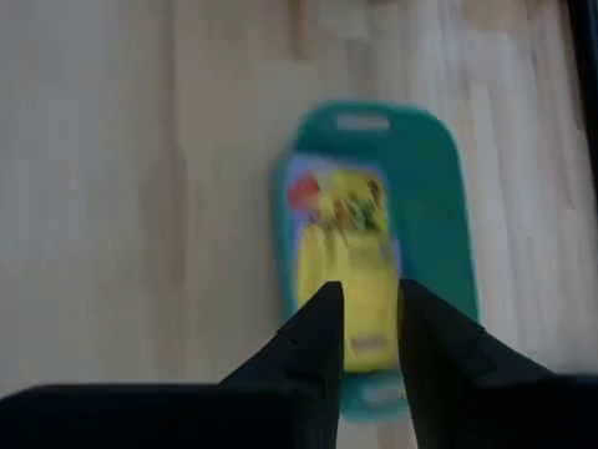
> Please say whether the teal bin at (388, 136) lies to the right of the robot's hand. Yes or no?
Yes
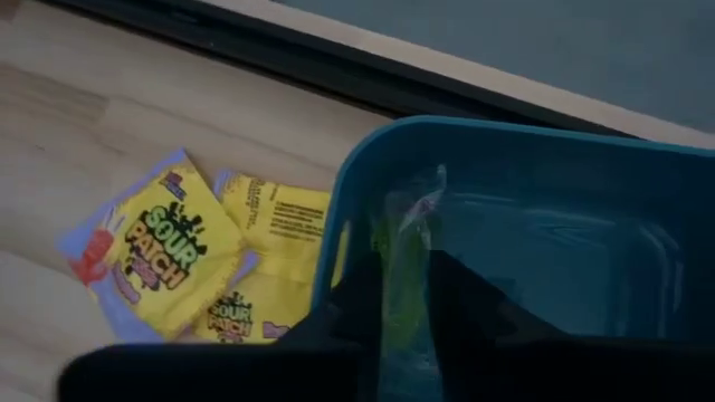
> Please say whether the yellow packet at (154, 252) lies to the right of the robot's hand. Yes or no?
No
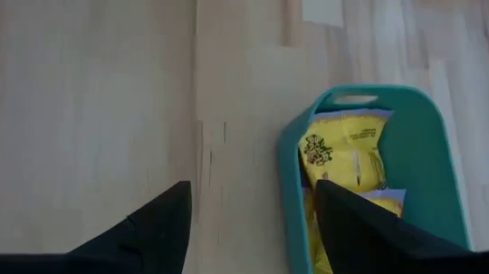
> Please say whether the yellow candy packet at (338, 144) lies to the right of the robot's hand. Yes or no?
Yes
